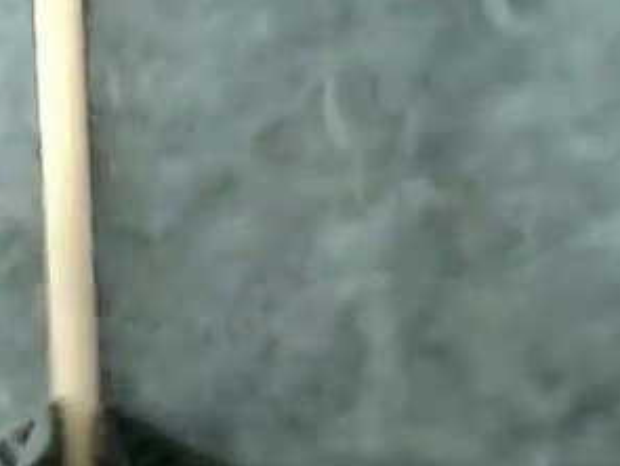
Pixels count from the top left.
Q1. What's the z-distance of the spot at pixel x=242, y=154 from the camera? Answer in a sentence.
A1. I'd say 0.111 meters.

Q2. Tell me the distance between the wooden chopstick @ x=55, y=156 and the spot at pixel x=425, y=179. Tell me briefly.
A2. Around 0.043 meters.

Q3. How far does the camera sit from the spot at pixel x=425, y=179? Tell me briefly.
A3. Approximately 0.109 meters.

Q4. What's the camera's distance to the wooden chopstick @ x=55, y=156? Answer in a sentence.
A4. That's 0.112 meters.

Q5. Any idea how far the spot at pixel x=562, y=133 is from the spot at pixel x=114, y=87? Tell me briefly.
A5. Just about 0.050 meters.

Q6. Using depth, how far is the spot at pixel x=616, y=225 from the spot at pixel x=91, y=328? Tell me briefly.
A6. Close to 0.060 meters.

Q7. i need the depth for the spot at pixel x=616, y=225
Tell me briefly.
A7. Depth: 0.107 meters.

